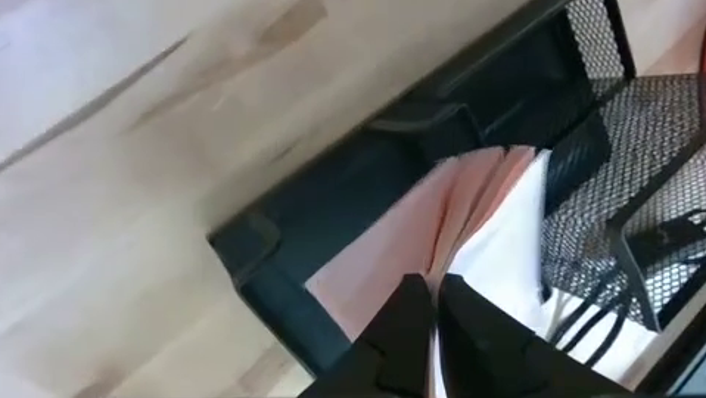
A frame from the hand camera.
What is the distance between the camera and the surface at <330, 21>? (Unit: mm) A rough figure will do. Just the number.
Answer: 201
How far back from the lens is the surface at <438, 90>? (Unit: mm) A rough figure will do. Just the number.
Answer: 190
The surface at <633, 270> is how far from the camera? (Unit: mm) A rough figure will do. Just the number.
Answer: 152
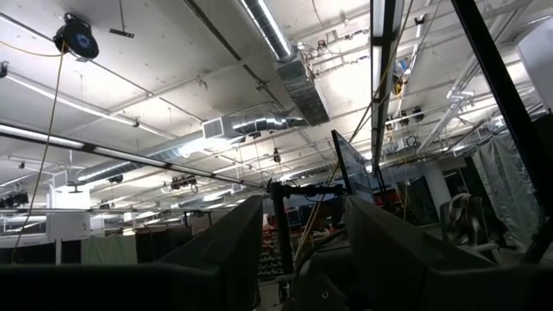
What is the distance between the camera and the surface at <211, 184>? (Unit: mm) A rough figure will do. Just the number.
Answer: 5547
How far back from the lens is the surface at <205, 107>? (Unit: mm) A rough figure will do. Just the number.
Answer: 3681
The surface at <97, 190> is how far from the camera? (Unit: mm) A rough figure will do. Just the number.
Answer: 5066
